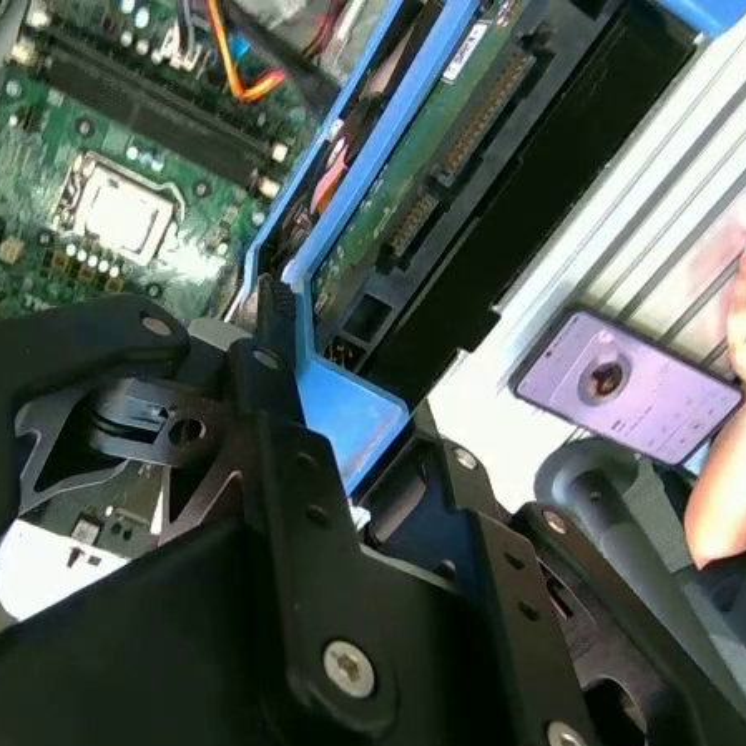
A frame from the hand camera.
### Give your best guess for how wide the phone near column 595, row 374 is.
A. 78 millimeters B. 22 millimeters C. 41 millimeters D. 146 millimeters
A.

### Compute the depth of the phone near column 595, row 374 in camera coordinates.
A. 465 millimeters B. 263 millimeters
A.

